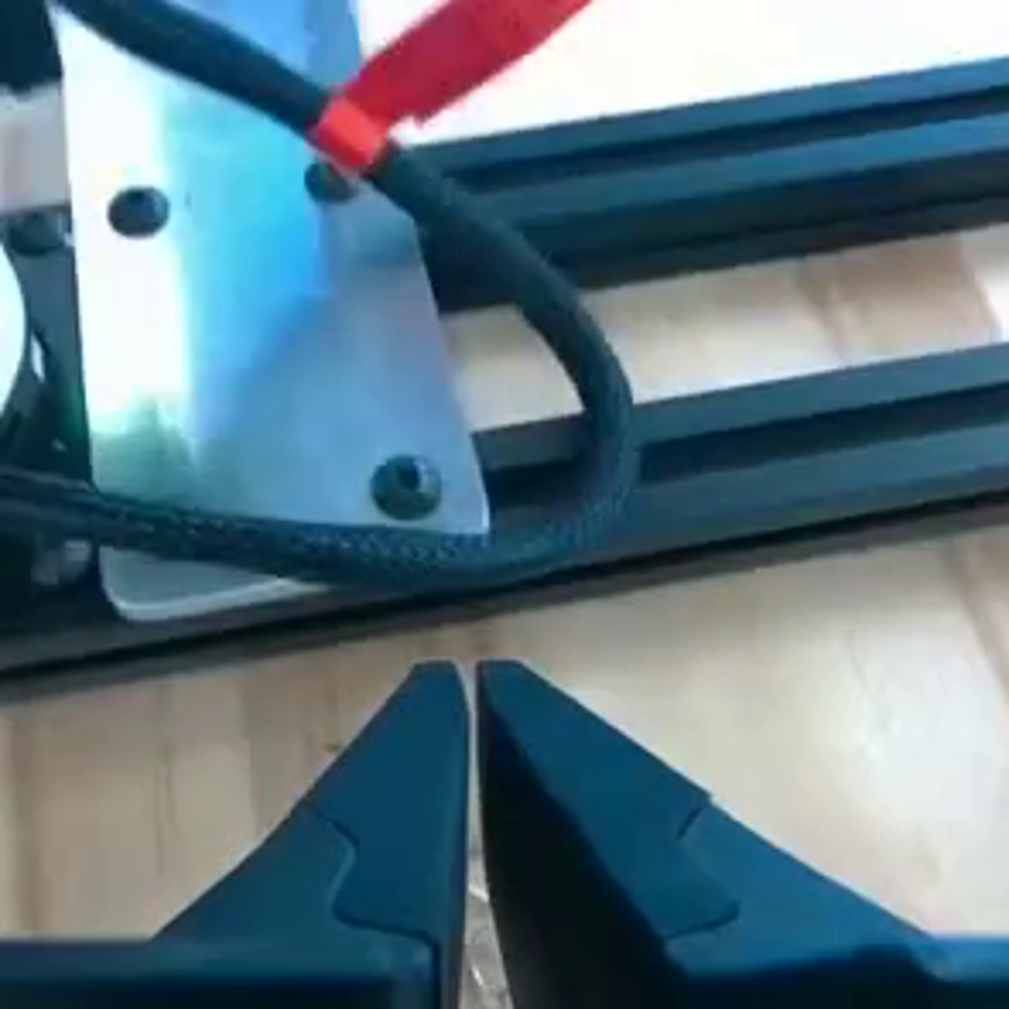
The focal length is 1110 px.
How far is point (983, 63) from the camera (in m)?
0.196
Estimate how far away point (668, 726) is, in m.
0.159
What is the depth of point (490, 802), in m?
0.092
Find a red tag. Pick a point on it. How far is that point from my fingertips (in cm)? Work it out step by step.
Where the fingertips would meet: at (472, 711), depth ≈ 11.0 cm
Red tag: at (377, 100), depth ≈ 15.6 cm
Forward = object depth - fingertip depth = 15.6 - 11.0 = 4.6 cm
Right of the fingertips ≈ -0.9 cm
Down from the fingertips ≈ -7.8 cm
Straight-line distance = √(forward² + right² + down²) = √(4.6² + (-0.9)² + (-7.8)²) = 9.1 cm
